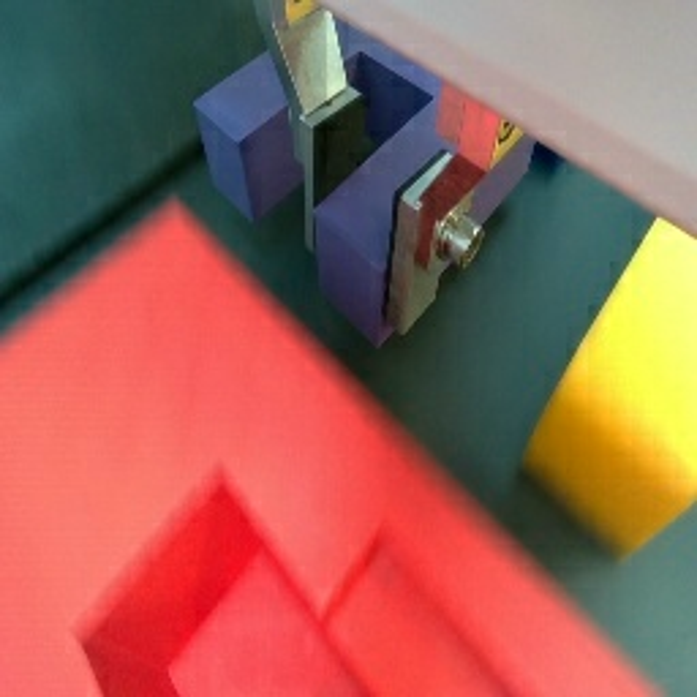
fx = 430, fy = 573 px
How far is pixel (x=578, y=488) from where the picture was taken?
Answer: About 5.1in
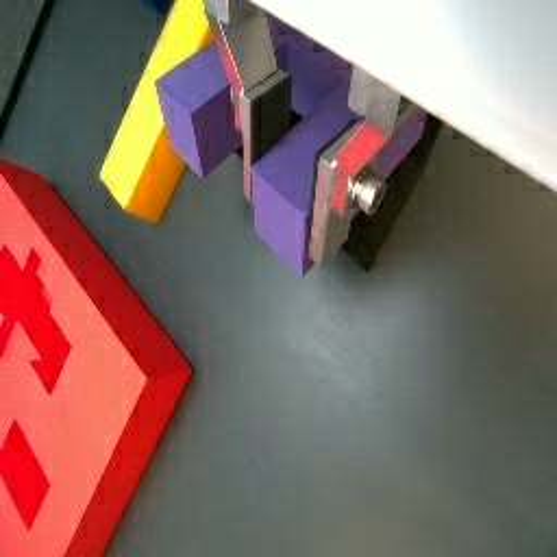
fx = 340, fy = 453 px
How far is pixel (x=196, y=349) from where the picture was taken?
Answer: About 10.4in
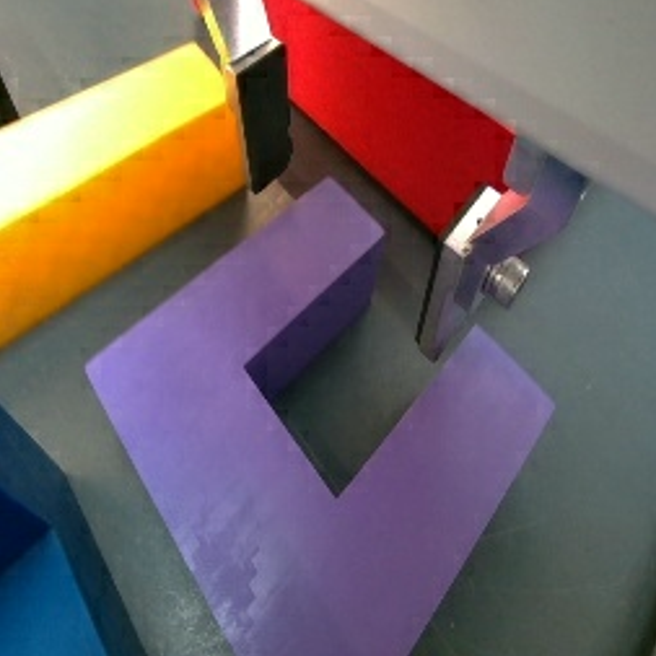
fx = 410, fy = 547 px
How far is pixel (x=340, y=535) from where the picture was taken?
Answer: About 4.0in
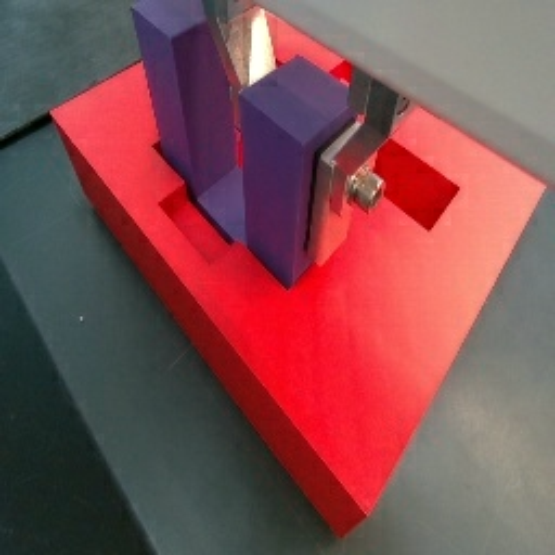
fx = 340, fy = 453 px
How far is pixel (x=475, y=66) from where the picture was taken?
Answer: About 2.3in
